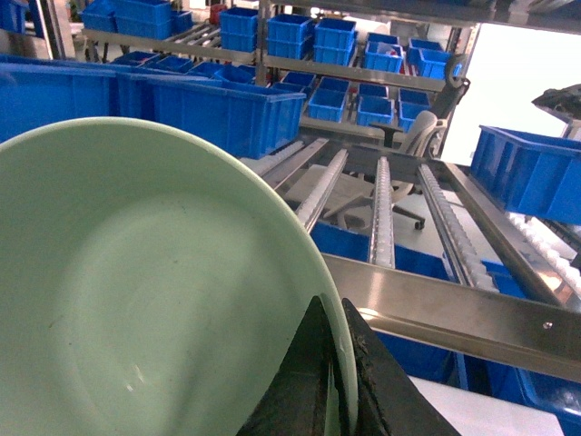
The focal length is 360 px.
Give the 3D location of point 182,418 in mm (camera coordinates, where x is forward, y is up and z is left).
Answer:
(114, -60, 36)

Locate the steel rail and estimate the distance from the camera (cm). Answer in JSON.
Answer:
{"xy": [472, 313], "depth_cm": 47.8}

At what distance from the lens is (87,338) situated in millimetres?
125

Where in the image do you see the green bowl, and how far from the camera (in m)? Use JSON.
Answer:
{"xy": [137, 301], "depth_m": 0.126}

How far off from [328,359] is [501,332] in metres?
0.49

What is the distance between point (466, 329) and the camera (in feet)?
1.59

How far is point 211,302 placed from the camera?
123mm

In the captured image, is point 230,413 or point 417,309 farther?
point 417,309

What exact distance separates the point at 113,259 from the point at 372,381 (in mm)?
96

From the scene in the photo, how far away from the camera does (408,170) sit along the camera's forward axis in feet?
4.11

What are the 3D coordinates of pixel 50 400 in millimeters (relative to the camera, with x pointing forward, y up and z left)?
(118, -56, 81)

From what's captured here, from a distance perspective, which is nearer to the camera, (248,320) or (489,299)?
(248,320)

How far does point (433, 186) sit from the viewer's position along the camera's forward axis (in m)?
1.01

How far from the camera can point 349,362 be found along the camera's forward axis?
0.246 ft

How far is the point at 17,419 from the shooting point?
0.369ft

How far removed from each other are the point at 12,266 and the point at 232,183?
8.1 centimetres

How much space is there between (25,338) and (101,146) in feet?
0.24

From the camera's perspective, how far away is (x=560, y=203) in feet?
2.85

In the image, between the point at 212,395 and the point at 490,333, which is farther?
the point at 490,333
